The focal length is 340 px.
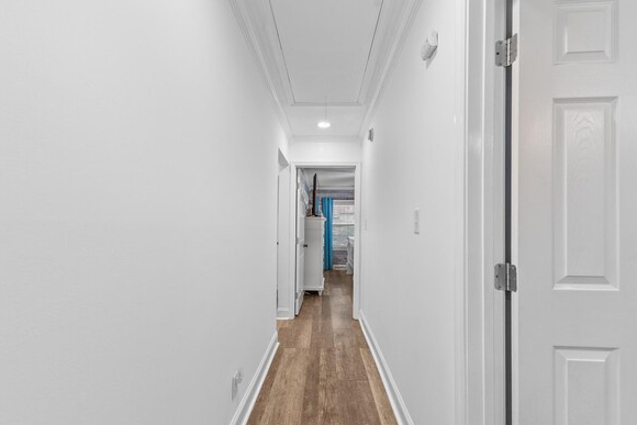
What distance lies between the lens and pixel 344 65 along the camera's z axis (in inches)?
102

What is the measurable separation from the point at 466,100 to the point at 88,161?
45.1 inches

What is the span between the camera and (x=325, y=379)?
2553 mm

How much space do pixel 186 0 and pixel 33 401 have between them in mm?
1268

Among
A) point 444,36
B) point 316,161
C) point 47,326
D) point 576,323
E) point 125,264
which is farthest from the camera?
point 316,161

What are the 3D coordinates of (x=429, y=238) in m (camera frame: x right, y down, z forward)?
(0.52, 0.12, 1.55)

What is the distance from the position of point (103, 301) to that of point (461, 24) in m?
1.40

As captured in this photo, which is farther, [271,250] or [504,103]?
[271,250]

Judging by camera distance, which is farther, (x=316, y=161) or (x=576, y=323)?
(x=316, y=161)

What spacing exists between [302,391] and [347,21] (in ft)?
8.06

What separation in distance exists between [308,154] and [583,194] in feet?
11.3

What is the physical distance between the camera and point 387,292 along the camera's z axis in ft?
8.40

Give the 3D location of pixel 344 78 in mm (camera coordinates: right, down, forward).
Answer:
(216, -1113, 2811)

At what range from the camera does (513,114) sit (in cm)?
114

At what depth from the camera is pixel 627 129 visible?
108 cm

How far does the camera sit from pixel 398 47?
2.15 meters

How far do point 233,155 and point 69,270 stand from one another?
3.89 feet

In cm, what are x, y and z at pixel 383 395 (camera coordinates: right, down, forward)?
(46, 128, 231)

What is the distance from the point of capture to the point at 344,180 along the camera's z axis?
7889 millimetres

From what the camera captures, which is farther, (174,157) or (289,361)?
(289,361)

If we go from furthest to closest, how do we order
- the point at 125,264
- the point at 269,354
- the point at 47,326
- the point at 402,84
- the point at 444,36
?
the point at 269,354 → the point at 402,84 → the point at 444,36 → the point at 125,264 → the point at 47,326

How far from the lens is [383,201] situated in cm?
273

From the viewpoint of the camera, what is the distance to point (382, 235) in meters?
2.80
